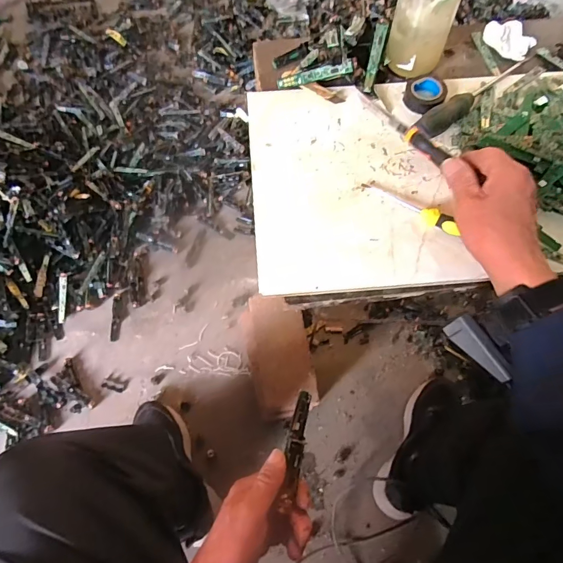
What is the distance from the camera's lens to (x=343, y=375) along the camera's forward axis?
82.4 centimetres

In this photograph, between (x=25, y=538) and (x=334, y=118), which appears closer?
(x=25, y=538)

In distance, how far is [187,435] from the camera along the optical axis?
2.450ft

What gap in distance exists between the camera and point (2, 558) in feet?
0.932

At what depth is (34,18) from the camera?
1.186 meters

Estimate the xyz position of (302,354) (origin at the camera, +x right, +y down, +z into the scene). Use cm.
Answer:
(3.8, 13.3, 74.0)

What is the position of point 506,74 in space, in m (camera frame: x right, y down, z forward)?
(0.293, -0.270, 0.528)

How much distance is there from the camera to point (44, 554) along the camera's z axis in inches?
11.51

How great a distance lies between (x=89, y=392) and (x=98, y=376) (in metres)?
0.034

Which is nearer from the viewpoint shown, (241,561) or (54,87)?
(241,561)

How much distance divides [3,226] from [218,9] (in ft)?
2.835

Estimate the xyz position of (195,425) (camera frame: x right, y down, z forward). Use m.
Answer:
(-0.165, 0.276, 0.778)

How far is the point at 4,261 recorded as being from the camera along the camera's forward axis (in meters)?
0.811

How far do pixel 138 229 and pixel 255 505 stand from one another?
73.2 cm

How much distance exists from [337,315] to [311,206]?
1.465ft

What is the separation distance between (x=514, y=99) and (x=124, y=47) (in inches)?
40.92

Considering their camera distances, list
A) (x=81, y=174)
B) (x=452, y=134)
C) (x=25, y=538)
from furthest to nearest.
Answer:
1. (x=81, y=174)
2. (x=452, y=134)
3. (x=25, y=538)

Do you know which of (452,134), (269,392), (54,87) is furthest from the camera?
(54,87)

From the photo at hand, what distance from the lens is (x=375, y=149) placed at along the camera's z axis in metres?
0.492

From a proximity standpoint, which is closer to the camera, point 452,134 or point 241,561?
point 241,561

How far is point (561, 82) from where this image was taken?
1.652ft

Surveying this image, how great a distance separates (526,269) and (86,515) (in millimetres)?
400

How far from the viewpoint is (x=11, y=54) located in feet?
3.656
